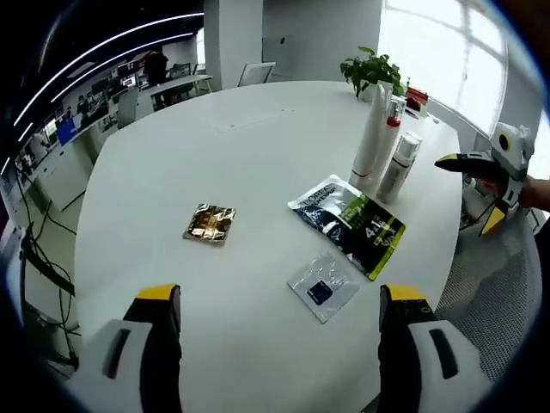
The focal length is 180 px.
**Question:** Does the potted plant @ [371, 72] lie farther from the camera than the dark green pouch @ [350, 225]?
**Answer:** Yes.

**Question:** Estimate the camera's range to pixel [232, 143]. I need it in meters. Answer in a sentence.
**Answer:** In this image, the depth of pixel [232, 143] is roughly 0.400 meters.

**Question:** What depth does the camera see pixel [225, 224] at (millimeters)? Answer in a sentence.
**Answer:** Pixel [225, 224] sits 245 millimeters from the camera.

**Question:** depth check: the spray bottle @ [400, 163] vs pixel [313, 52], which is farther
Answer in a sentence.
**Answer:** Depth comparison of the spray bottle @ [400, 163] and pixel [313, 52]: the farther is pixel [313, 52].

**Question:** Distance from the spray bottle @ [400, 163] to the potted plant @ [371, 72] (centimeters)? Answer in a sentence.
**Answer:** The direct distance between the potted plant @ [371, 72] and the spray bottle @ [400, 163] works out to 80.7 centimeters.

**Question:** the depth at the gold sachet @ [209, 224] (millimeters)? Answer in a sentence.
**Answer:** The gold sachet @ [209, 224] is at a depth of 244 millimeters.

